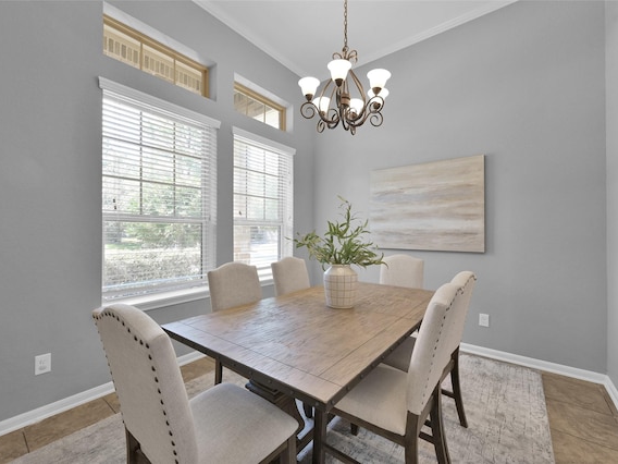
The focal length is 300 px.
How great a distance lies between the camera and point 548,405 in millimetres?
2163

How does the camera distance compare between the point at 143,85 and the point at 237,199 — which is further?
the point at 237,199

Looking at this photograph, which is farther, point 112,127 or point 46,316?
point 112,127

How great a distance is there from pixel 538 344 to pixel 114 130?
400 centimetres

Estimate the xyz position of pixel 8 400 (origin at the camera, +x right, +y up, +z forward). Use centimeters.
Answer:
(-183, -102, 173)

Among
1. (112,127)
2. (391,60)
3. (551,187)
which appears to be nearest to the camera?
(112,127)

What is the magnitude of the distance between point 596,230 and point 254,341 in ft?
9.52

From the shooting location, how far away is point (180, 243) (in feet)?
8.87

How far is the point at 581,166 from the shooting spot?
2.56 metres

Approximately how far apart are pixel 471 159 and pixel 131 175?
10.2 ft

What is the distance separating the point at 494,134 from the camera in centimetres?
294

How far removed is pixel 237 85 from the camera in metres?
3.35

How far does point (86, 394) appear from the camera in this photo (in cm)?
206

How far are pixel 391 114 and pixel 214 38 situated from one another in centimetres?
208

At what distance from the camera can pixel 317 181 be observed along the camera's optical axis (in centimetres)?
427

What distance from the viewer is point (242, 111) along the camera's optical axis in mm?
3386

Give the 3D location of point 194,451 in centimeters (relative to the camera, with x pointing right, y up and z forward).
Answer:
(-33, -63, 84)

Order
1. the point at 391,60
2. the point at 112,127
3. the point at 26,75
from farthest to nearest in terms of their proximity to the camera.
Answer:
the point at 391,60
the point at 112,127
the point at 26,75

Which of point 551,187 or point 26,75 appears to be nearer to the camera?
point 26,75

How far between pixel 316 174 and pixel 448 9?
89.6 inches

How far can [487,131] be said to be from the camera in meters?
2.97

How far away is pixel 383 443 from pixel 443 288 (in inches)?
42.9

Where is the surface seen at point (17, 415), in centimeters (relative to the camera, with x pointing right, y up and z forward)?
(-180, -113, 177)
